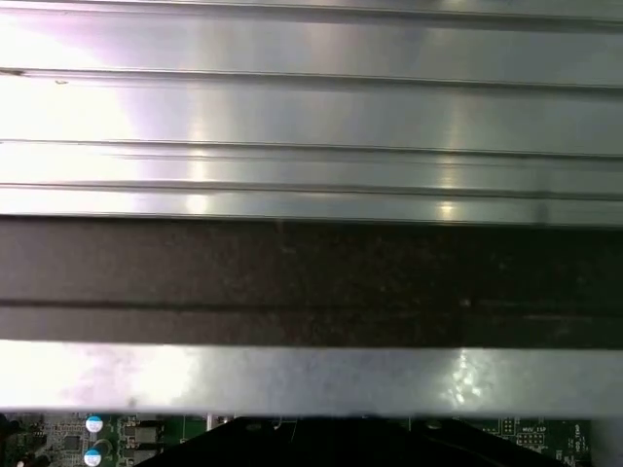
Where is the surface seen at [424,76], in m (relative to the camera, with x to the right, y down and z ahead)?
(0.062, -0.089, 0.210)

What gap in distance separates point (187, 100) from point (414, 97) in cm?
12.4

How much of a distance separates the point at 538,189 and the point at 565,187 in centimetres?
1.5

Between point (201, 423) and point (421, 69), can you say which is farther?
point (421, 69)

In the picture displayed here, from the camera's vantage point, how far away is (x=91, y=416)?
0.171 meters

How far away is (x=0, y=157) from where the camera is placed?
208 millimetres

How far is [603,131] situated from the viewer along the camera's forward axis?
20.8 centimetres

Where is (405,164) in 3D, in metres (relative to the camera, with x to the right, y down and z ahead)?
(0.051, -0.040, 0.207)

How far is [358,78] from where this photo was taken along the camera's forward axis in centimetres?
21.0

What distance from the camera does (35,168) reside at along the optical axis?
0.681ft

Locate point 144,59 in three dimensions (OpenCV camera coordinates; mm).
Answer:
(-91, -97, 208)

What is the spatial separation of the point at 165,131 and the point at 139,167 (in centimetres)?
2.4

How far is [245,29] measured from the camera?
208mm

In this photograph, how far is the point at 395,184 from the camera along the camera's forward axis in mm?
207

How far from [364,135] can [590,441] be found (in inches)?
7.46

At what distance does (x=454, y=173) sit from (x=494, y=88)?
0.053 meters

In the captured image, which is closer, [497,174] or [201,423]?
[201,423]

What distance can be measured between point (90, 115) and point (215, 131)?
0.069 m

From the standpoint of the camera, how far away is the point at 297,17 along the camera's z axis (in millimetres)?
209

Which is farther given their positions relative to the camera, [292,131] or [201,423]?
[292,131]

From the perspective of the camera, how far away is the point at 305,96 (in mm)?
210
